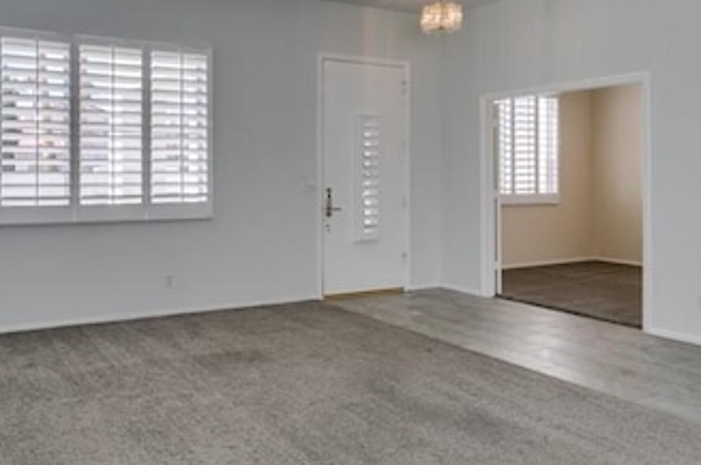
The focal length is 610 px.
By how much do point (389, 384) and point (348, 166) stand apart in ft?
9.62

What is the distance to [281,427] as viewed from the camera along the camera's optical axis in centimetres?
319

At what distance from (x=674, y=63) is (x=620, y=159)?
4139mm

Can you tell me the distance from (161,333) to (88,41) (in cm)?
246

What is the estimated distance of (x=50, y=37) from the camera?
4.40m

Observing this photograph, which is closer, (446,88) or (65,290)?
(65,290)

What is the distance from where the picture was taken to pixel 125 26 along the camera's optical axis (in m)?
4.82

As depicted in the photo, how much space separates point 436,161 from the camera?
7.15 metres

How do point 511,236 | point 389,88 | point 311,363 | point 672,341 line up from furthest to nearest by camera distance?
point 511,236 > point 389,88 > point 672,341 > point 311,363

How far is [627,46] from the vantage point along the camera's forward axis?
5526 millimetres

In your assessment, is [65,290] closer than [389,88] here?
Yes

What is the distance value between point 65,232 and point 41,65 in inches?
53.8

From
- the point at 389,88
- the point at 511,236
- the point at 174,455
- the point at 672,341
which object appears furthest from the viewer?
the point at 511,236

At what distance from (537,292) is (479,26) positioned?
2895 mm

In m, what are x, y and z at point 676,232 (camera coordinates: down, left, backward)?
(-0.04, -2.45, -5.40)

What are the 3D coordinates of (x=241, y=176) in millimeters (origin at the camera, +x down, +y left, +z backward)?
(-530, 1048, -5655)

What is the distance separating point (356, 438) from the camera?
3143 mm

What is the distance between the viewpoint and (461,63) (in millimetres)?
6876

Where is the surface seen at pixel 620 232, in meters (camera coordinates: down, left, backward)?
(-0.07, -3.57, -9.39)

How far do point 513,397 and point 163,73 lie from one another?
3601mm

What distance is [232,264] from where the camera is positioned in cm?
568

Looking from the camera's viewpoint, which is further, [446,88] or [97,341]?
[446,88]

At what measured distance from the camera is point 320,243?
246 inches
